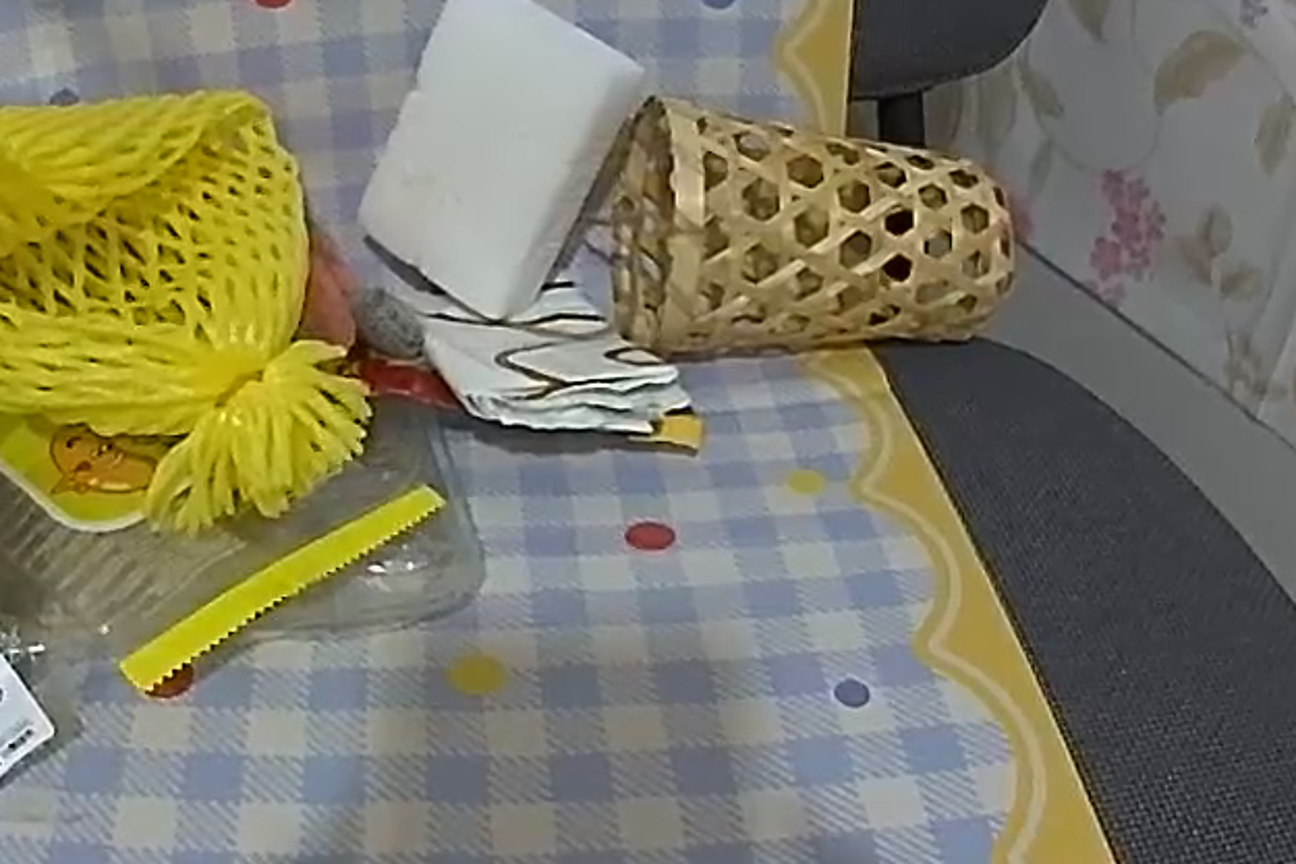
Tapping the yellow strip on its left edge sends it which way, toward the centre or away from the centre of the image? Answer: Toward the centre
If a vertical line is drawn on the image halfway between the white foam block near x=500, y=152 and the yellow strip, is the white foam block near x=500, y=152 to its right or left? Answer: Right
